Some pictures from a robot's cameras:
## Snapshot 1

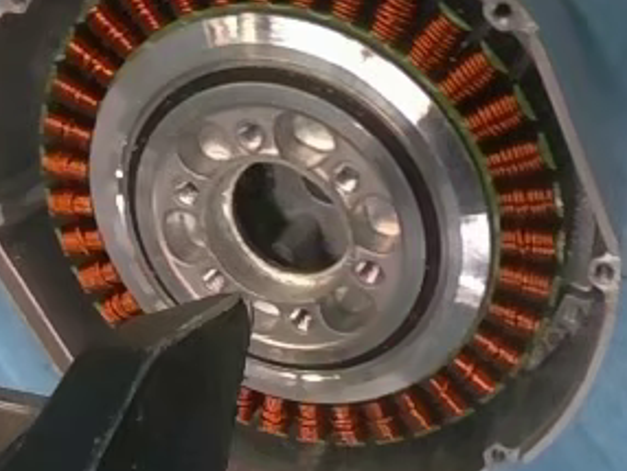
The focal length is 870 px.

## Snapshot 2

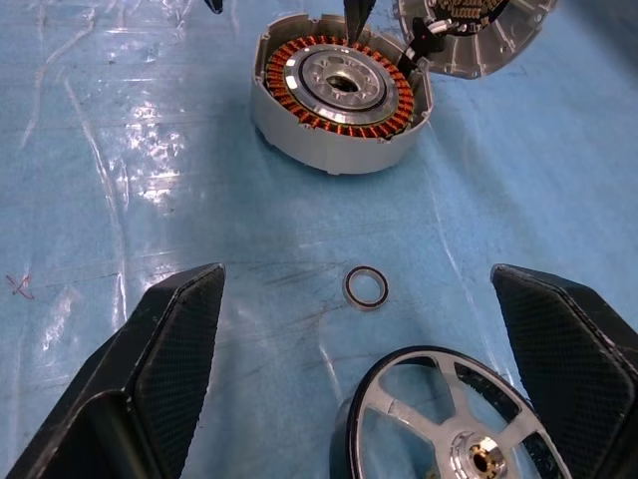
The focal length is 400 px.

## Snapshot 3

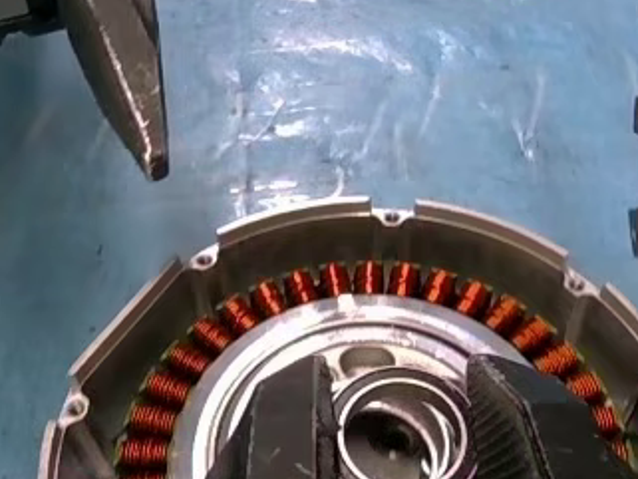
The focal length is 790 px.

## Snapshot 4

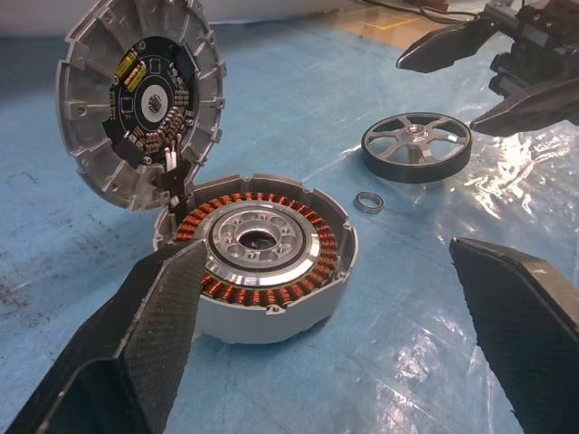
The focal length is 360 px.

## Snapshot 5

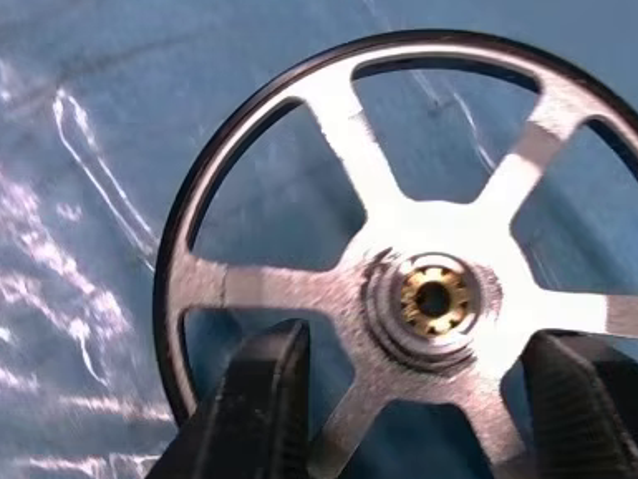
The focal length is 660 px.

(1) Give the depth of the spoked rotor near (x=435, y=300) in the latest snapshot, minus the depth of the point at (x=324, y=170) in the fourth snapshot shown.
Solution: -19.0 cm
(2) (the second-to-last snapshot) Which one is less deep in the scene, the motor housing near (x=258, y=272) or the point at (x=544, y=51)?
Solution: The motor housing near (x=258, y=272)
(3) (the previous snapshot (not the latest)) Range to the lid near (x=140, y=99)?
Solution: About 14.7 cm
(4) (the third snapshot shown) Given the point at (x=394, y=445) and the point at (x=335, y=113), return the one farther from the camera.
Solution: The point at (x=335, y=113)
